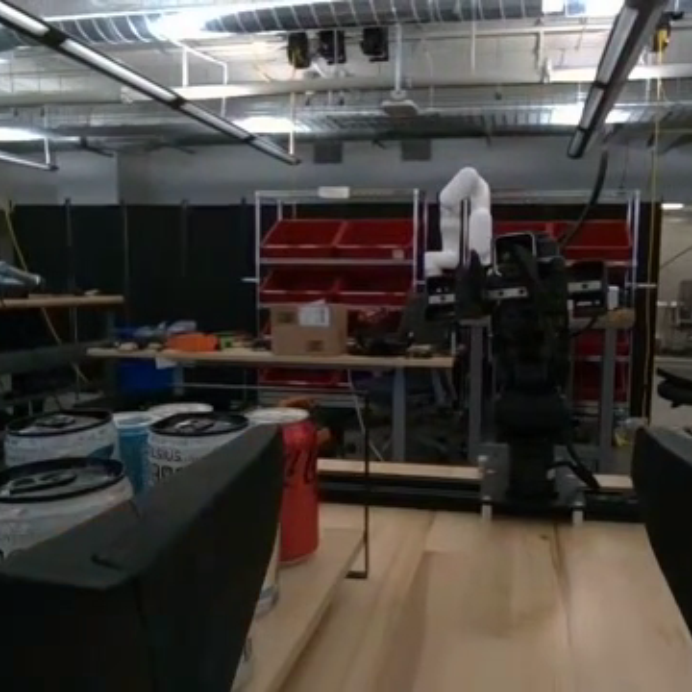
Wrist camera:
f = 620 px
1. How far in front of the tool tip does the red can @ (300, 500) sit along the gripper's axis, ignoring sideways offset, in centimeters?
34.1 centimeters
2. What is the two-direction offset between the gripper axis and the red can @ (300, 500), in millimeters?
left: 107 millimeters / down: 233 millimeters
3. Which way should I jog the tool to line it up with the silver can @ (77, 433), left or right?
left
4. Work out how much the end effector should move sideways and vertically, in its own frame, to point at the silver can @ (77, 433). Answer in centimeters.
left: 19.6 centimeters / down: 10.2 centimeters
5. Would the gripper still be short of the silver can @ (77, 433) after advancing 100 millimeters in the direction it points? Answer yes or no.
yes
